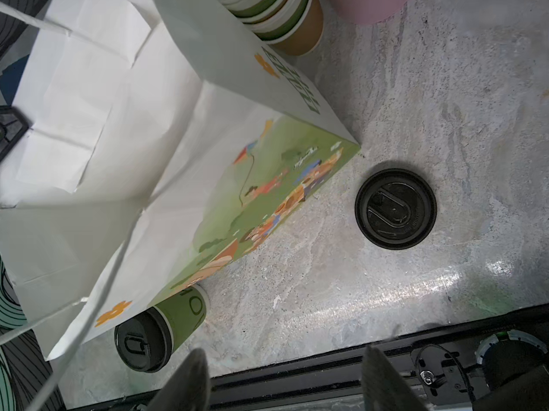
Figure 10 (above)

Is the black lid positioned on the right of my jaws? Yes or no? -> yes
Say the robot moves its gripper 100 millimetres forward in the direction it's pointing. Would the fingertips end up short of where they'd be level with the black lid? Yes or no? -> yes
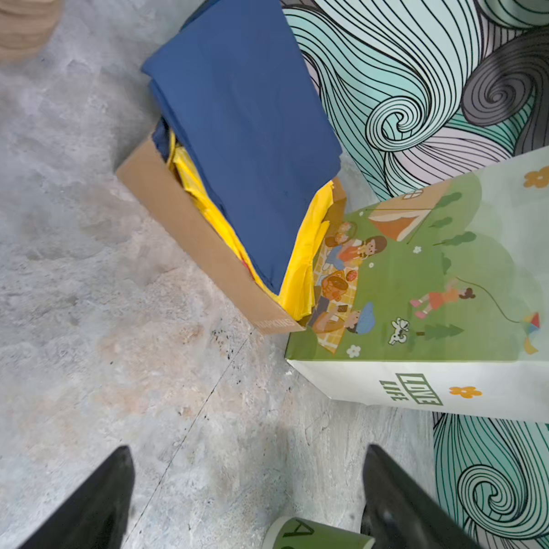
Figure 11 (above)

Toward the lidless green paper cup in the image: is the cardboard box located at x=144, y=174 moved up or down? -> down
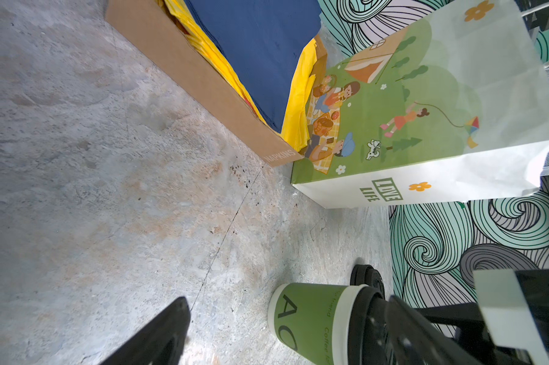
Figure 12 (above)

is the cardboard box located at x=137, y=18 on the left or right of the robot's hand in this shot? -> left
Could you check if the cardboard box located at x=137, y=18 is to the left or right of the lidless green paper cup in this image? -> left
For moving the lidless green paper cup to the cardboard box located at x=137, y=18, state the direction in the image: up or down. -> up
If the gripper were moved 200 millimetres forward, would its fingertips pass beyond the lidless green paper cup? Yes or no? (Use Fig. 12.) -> yes
